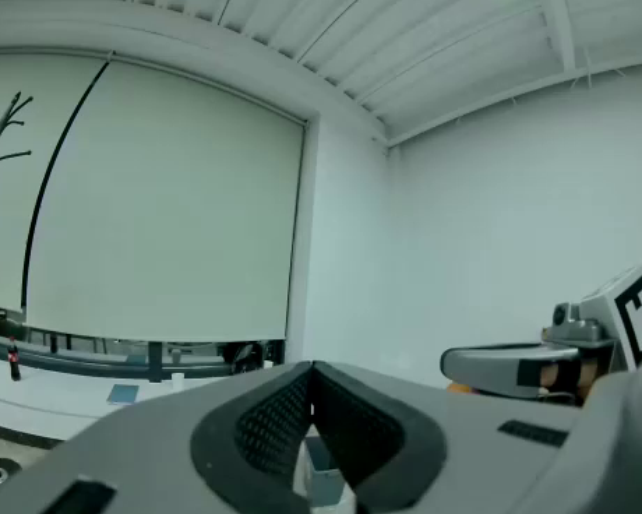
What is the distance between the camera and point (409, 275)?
1.90 m
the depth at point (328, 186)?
1.62 m
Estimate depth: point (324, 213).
1.57 m
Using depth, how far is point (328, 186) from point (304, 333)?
1.12 m
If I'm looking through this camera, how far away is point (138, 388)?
0.84 m
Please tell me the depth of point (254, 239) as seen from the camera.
1.42 m
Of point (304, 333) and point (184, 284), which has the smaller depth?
point (184, 284)
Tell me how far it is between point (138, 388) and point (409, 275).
2.22 m
